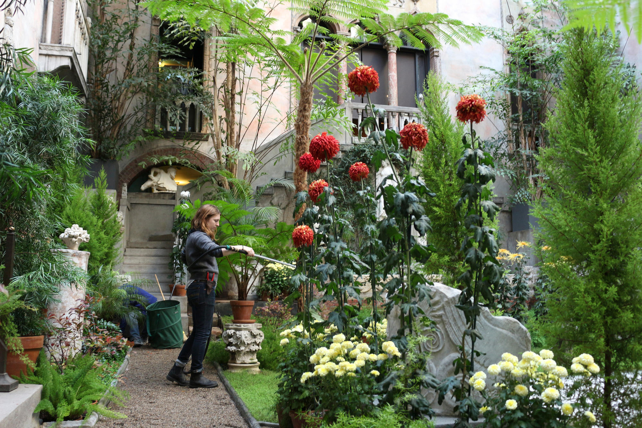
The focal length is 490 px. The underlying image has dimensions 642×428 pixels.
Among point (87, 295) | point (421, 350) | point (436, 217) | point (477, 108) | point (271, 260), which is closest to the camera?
point (477, 108)

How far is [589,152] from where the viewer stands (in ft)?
10.0

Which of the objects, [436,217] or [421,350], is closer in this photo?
[421,350]

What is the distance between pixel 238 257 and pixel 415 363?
4276 millimetres

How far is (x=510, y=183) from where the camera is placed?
12625mm

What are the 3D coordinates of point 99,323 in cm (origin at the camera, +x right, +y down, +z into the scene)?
(-273, 136, 610)

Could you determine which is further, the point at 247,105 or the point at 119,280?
the point at 247,105

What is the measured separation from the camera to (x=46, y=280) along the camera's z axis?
4082 mm

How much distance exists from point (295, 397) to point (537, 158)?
2344 mm

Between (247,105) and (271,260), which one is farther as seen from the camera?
(247,105)

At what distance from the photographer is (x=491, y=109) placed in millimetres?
12922

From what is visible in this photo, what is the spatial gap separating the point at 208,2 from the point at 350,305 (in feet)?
14.9

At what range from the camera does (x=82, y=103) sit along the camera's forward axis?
17.4ft

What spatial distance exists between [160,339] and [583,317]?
5881 millimetres

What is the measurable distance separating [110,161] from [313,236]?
935 centimetres

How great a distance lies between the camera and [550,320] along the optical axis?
3324 mm

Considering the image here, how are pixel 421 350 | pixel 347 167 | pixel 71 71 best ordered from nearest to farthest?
1. pixel 421 350
2. pixel 71 71
3. pixel 347 167

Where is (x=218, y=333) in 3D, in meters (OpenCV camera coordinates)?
(-1.59, 1.85, 7.64)

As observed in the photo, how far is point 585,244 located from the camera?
3020mm

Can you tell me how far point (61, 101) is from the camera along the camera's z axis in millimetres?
4352

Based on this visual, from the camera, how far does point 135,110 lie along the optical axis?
11758mm

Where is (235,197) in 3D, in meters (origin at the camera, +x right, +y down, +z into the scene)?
(-1.64, -0.31, 9.41)

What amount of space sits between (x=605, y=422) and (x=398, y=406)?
1140 millimetres
